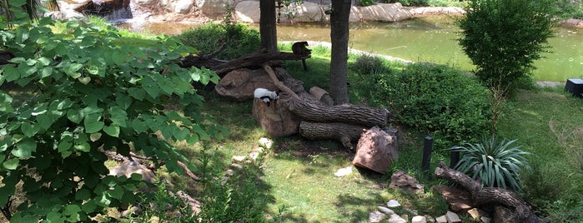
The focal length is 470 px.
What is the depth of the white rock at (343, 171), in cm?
589.5
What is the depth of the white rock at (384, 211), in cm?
502.3
